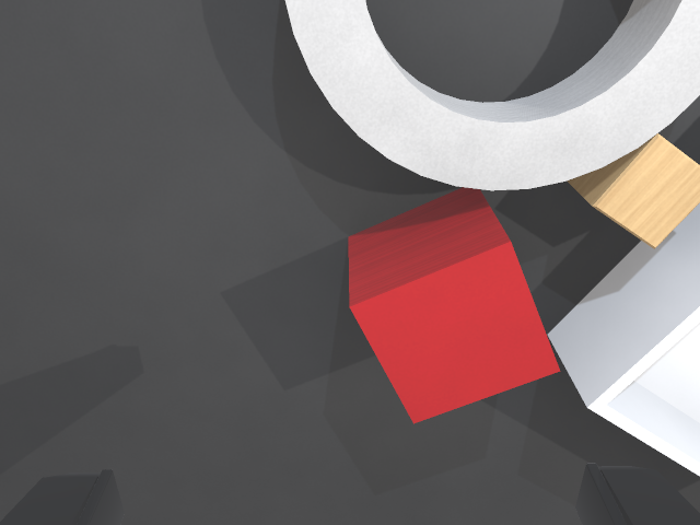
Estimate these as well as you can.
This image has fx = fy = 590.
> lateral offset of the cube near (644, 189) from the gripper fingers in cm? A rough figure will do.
It's 8 centimeters right.
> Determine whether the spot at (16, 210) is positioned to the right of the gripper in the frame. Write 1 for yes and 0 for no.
0
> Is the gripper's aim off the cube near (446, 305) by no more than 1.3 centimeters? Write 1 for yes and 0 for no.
0
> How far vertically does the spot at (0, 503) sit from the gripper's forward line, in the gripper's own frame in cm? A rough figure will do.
Just 13 centimeters down.
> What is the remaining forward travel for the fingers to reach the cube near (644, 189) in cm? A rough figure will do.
It's 9 centimeters.
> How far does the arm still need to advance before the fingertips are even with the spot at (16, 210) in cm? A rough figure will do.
11 centimeters in the pointing direction.
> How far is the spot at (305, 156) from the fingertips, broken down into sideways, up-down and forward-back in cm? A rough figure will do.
The move is 1 centimeter left, 2 centimeters up and 11 centimeters forward.
